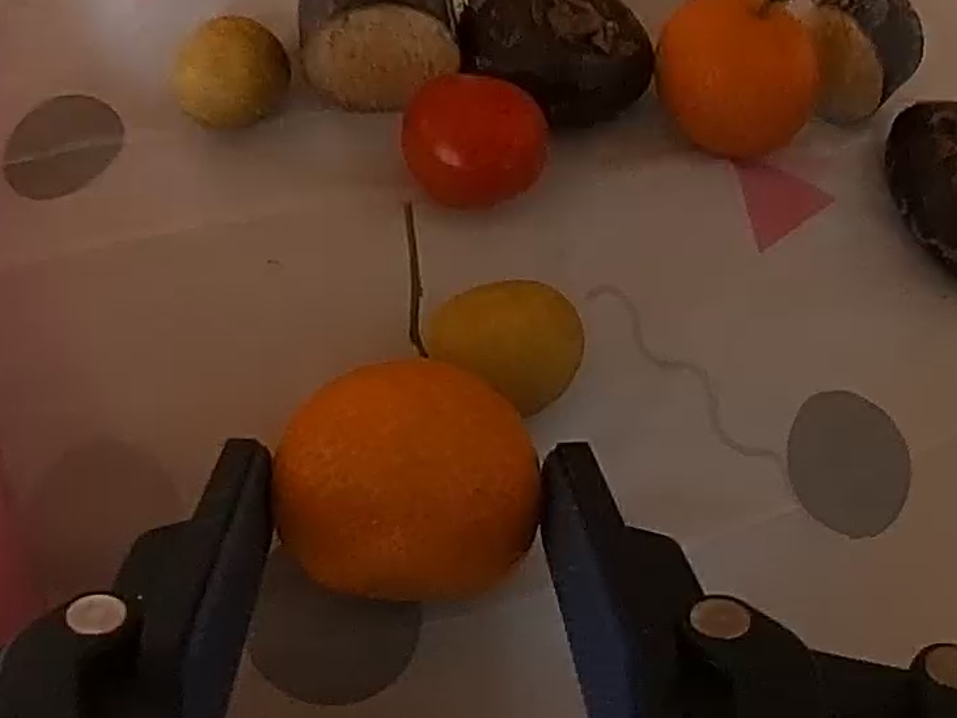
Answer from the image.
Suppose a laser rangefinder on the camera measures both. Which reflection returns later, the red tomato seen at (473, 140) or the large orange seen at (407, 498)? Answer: the red tomato
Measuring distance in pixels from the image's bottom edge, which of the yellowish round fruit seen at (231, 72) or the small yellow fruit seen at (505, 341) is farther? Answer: the yellowish round fruit
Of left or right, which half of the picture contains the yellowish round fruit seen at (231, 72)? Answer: left
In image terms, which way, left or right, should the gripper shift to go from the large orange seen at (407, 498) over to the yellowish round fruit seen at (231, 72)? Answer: left
